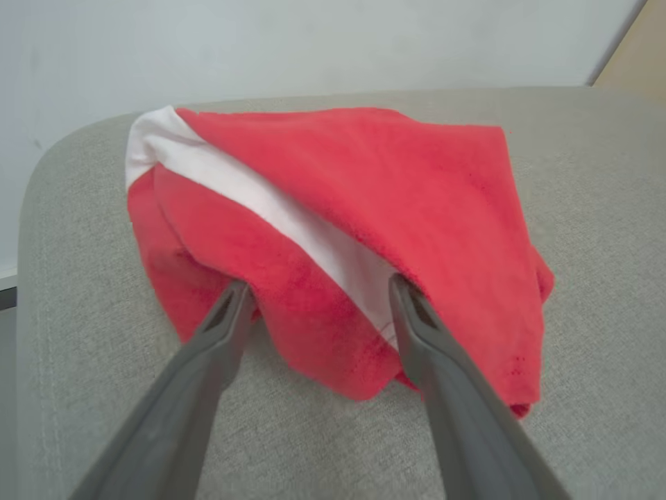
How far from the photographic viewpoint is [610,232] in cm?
22.2

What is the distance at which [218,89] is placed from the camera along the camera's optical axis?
46.2 centimetres

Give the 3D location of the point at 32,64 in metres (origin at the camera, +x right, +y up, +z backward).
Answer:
(-0.310, 0.191, -0.351)

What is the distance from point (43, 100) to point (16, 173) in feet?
0.336

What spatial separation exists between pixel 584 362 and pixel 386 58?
0.515 m

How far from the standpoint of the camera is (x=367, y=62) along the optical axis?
1.729 ft

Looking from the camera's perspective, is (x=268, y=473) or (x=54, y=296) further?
(x=54, y=296)

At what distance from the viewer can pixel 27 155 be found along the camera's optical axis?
0.401 metres

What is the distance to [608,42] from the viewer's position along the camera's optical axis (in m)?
0.668

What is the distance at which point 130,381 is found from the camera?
11.2 cm

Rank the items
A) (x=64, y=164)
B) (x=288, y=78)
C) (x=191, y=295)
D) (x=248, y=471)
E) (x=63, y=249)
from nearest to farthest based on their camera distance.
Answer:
(x=248, y=471)
(x=191, y=295)
(x=63, y=249)
(x=64, y=164)
(x=288, y=78)

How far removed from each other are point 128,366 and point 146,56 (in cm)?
40.9

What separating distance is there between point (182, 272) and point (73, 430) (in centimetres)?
6.1

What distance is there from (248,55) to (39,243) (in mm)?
388

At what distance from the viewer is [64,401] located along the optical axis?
108mm

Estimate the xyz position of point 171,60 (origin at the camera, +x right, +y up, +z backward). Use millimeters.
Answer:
(-190, 222, -413)

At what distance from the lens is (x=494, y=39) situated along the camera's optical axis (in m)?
0.576

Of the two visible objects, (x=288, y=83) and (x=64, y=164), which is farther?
(x=288, y=83)

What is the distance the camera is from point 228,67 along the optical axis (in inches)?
17.63

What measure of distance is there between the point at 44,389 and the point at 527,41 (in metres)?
0.780

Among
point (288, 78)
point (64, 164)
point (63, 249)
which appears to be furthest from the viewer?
point (288, 78)

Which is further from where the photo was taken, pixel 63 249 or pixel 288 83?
pixel 288 83

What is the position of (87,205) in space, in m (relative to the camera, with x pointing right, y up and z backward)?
(-0.118, 0.021, -0.164)
